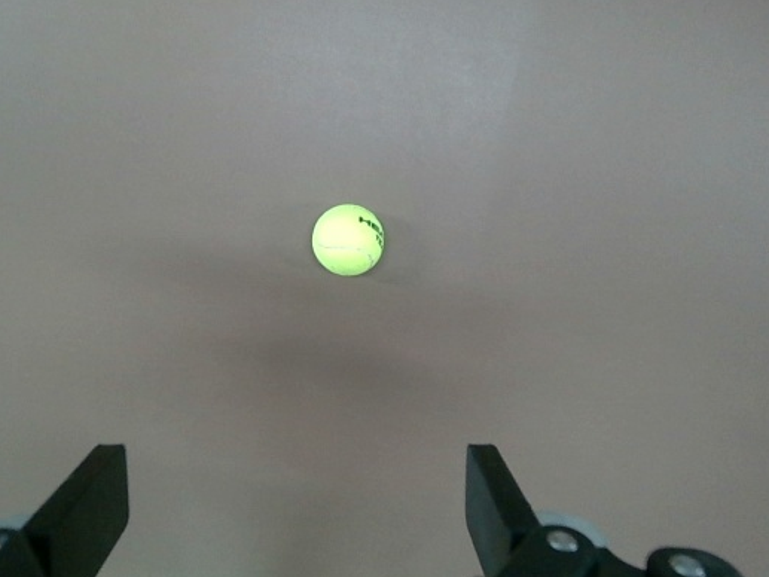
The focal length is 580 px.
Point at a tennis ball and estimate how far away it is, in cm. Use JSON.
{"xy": [348, 229], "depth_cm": 51.0}
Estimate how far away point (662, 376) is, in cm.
56.5
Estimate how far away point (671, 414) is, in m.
0.57
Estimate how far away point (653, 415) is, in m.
0.57
